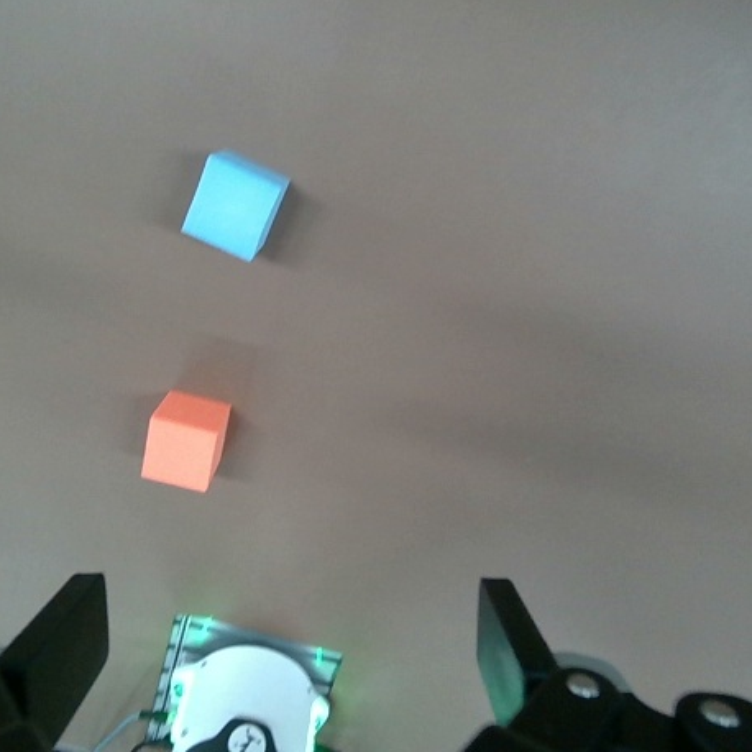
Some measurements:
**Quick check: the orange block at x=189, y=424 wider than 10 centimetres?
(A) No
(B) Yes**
A

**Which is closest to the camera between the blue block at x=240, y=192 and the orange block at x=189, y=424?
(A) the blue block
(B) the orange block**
A

